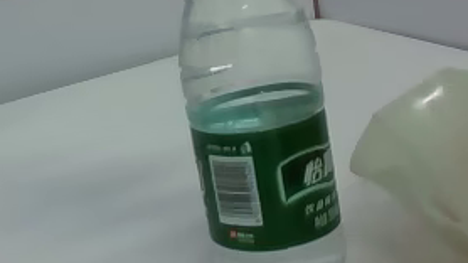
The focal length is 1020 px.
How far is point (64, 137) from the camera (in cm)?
75.5
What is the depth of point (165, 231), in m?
0.56
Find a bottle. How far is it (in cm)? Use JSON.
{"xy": [248, 56], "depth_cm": 42.2}
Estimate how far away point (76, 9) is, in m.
0.90
